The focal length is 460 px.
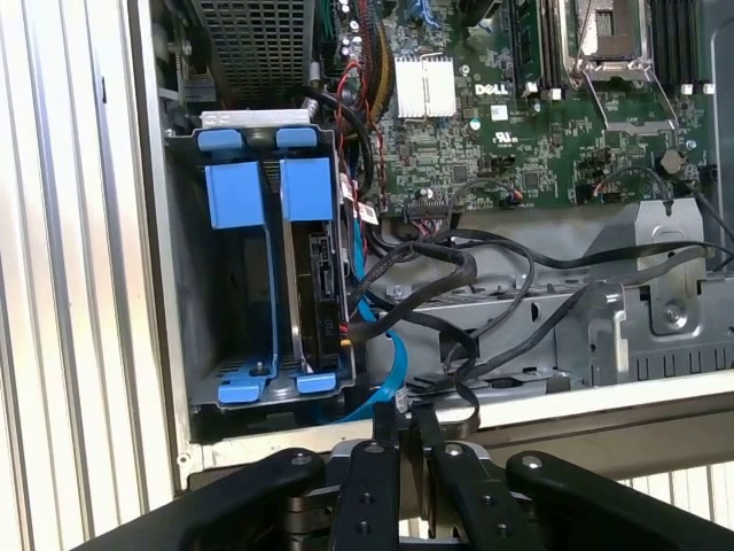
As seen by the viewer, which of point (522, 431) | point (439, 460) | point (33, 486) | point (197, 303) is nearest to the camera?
point (439, 460)

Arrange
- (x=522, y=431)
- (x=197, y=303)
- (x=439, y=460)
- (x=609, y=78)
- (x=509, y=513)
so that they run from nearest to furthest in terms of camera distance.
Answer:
1. (x=509, y=513)
2. (x=439, y=460)
3. (x=522, y=431)
4. (x=197, y=303)
5. (x=609, y=78)

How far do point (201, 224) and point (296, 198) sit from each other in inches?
2.82

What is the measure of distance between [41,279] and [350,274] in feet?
0.732

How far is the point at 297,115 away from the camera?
0.190 meters

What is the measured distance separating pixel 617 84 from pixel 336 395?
0.347 m

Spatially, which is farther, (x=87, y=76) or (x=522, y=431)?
(x=87, y=76)

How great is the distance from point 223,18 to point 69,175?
188 mm

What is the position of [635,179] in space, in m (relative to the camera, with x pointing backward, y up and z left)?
(-0.370, 0.084, -0.222)

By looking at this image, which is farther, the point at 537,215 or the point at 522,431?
the point at 537,215

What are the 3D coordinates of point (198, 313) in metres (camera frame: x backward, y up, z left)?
(-0.224, -0.016, 0.083)

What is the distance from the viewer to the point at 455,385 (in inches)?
8.98

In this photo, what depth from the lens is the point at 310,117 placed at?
19.7cm

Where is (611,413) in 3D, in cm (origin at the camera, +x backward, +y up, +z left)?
(-20.3, -6.0, -11.1)

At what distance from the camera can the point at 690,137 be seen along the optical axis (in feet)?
1.246

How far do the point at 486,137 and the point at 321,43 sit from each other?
0.139 m

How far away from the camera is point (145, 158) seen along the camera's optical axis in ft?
0.565

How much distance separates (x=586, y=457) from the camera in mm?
199

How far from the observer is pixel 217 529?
0.291 feet

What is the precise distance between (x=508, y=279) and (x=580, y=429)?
18.0 cm

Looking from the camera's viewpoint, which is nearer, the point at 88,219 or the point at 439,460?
the point at 439,460

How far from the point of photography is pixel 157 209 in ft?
0.566

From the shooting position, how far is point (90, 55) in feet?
1.051
